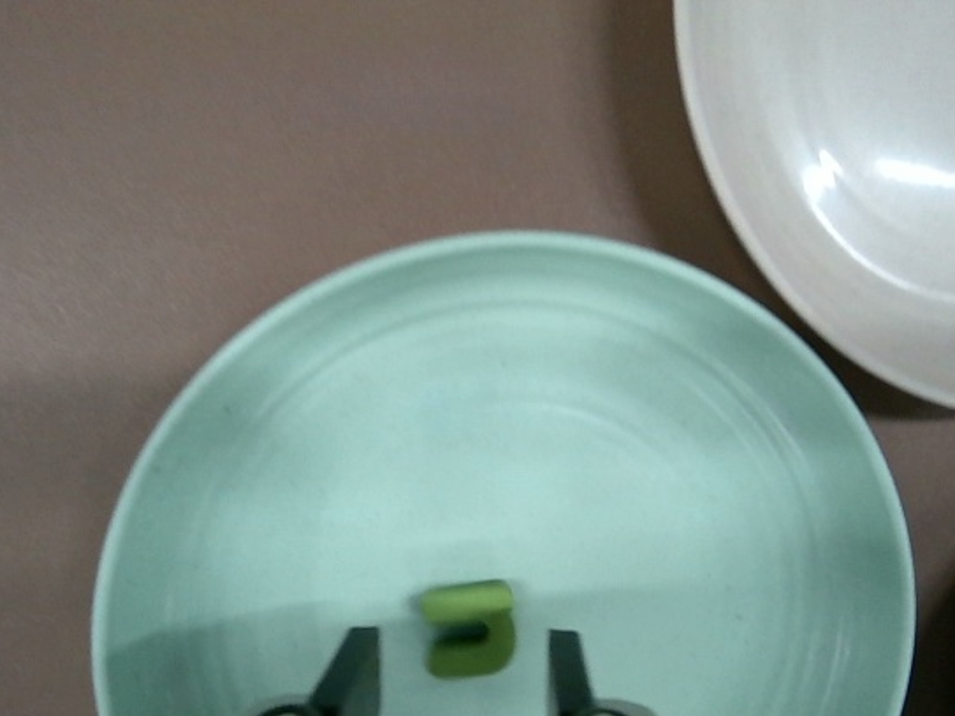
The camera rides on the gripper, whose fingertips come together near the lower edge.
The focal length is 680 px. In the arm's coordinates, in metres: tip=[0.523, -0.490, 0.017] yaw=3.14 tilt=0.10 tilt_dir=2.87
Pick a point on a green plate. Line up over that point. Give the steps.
Green plate: at (289, 440)
Spot straight below the gripper: (460, 660)
Gap right in the image ~ -0.041 m
Gap up in the image ~ 0.060 m
Image right, in the arm's axes = (cos(yaw), sin(yaw)) = (cos(3.14), sin(3.14)) = (-1.000, 0.002)
Image up, in the arm's axes = (-sin(yaw), cos(yaw)) = (-0.002, -1.000)
Move = gap right * image right + gap up * image up = -0.041 * (-1.000, 0.002) + 0.060 * (-0.002, -1.000) = (0.041, -0.060) m
New position = tip + move = (0.523, -0.490) + (0.041, -0.060) = (0.564, -0.550) m
Length of the move = sqrt(0.041**2 + (-0.060)**2) = 0.073 m
Already lined up (within 0.02 m)? 0.073 >= 0.02, so no
